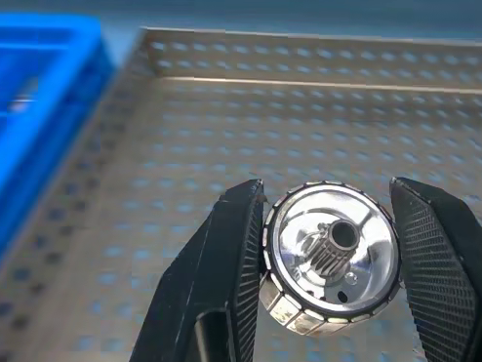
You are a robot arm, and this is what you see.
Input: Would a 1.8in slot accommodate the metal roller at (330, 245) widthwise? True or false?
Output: True.
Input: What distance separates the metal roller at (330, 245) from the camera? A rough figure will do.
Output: 9cm.
